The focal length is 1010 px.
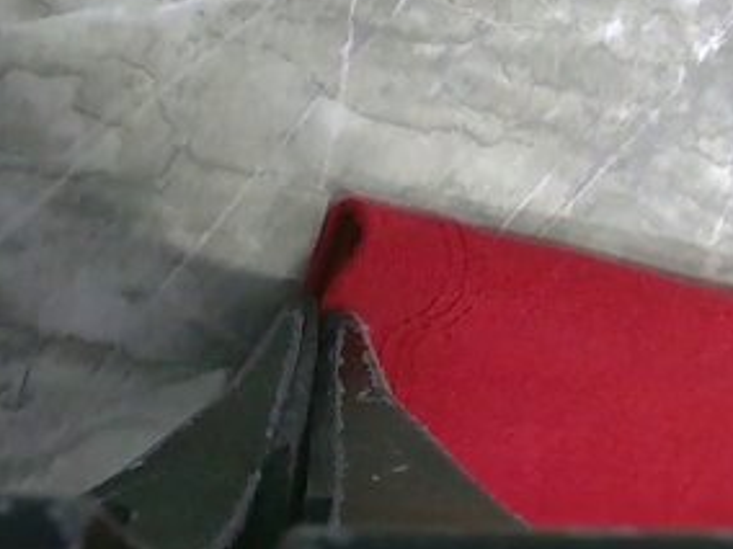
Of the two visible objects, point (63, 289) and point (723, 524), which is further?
point (723, 524)

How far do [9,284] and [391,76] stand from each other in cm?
6.1

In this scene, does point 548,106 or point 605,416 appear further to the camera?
point 605,416

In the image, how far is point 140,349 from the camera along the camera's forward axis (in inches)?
5.49

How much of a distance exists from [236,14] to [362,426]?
0.06 metres

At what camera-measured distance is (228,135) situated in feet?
0.44

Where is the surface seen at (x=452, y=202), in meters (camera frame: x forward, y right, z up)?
(0.164, 0.014, 0.012)

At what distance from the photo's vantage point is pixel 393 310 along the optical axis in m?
0.16

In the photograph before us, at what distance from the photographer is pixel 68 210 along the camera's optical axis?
0.411 ft

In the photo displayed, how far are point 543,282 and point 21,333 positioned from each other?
9.1cm

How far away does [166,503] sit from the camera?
0.08 metres

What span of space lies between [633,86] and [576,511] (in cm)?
9.5

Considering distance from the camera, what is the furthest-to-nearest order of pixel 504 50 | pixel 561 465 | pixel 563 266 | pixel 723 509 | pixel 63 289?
pixel 723 509, pixel 561 465, pixel 563 266, pixel 504 50, pixel 63 289

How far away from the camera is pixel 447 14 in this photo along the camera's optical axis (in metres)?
0.15

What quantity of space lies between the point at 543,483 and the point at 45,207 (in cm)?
12.6

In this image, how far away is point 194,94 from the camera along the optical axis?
12.9cm

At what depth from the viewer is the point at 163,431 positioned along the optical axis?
14.8 cm

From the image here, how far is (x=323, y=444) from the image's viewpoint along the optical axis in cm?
9.6

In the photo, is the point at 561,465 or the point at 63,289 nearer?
the point at 63,289

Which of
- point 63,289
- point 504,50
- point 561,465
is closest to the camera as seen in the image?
point 63,289

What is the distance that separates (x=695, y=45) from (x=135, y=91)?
0.11 meters

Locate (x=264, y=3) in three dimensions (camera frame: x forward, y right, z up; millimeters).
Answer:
(130, -13, 35)

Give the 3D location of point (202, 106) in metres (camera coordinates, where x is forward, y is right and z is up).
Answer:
(0.130, -0.021, 0.022)
